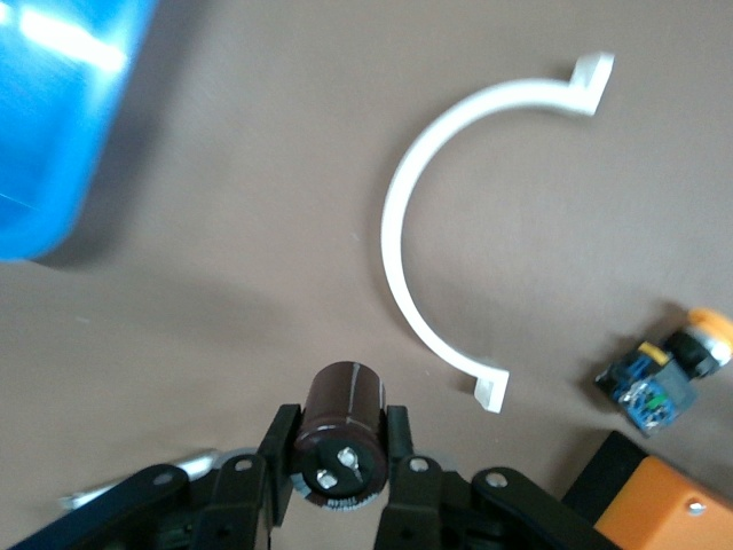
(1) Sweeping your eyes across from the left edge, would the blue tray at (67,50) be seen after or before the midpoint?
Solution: Before.
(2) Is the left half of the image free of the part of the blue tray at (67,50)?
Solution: No.
